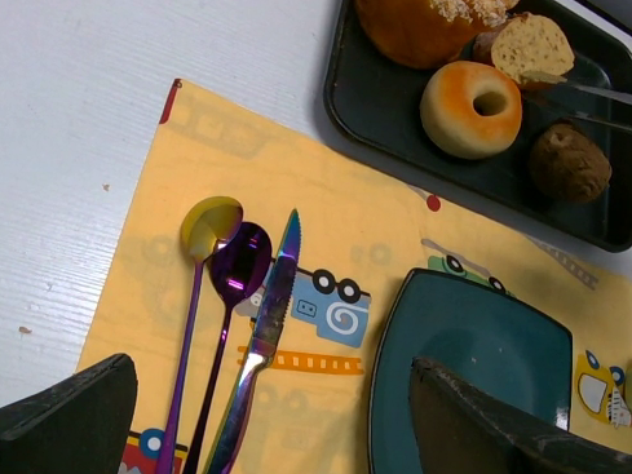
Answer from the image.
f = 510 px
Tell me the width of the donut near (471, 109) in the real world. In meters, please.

0.092 meters

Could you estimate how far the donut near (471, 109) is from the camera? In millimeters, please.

412 millimeters

